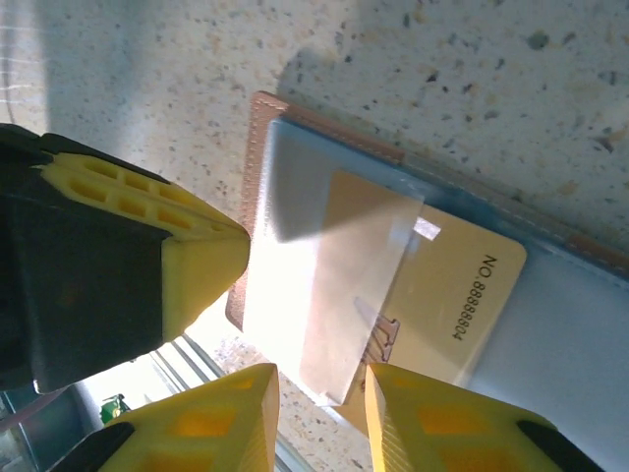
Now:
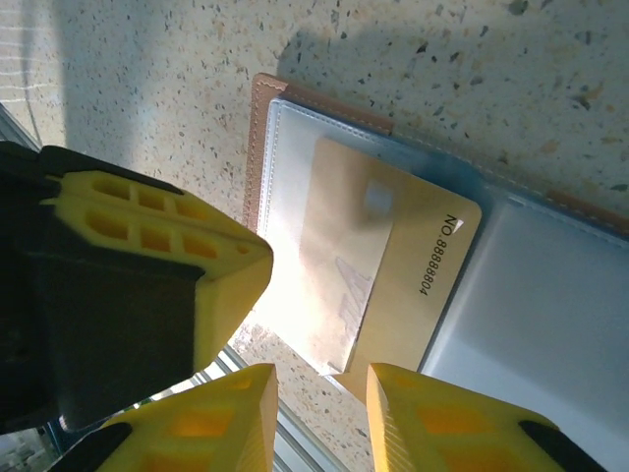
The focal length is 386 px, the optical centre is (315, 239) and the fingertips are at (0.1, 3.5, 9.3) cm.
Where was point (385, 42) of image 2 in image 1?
[393, 69]
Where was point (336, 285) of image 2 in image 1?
[336, 315]
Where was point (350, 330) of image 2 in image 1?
[351, 363]
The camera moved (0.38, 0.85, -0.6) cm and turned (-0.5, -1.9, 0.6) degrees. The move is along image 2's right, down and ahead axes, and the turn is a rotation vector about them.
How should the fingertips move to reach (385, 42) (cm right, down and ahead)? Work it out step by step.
Match in image 1: (393, 69)
Lens distortion: small
Corrected for the turn = (393, 69) rotated by (0.5, 1.9, -0.6) degrees = (405, 63)
Disparity in y = 63 - 42 = 21 px
Pixels from centre = 63 - 239 = -176 px
Depth = (focal length × move down - pixels from centre × move ahead) / disparity = (386 × 0.85 - (-176) × (-0.6)) / 21 = (328.1 - 105.6) / 21 = 222.5 / 21 = 10.6 cm
Right of the camera = (x - centre x) × depth / focal length = (385 - 315) × 10.6 / 386 = 1.9 cm
Down from the camera = (y - centre y) × depth / focal length = (42 - 239) × 10.6 / 386 = -5.4 cm
From the fingertips = (right, down, depth) - fingertips = (1.9, -5.4, 10.6) - (0.1, 3.5, 9.3) = (1.8, -8.9, 1.3) cm
Between the fingers? no
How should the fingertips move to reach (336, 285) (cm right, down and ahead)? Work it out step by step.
Match in image 1: (336, 315)
Lens distortion: small
Corrected for the turn = (336, 315) rotated by (0.5, 1.9, -0.6) degrees = (350, 311)
Disparity in y = 311 - 285 = 26 px
Pixels from centre = 311 - 239 = 72 px
Depth = (focal length × move down - pixels from centre × move ahead) / disparity = (386 × 0.85 - 72 × (-0.6)) / 26 = (328.1 - (-43.2)) / 26 = 371.3 / 26 = 14.3 cm
Right of the camera = (x - centre x) × depth / focal length = (336 - 315) × 14.3 / 386 = 0.8 cm
Down from the camera = (y - centre y) × depth / focal length = (285 - 239) × 14.3 / 386 = 1.7 cm
From the fingertips = (right, down, depth) - fingertips = (0.8, 1.7, 14.3) - (0.1, 3.5, 9.3) = (0.7, -1.8, 5.0) cm
Between the fingers? no
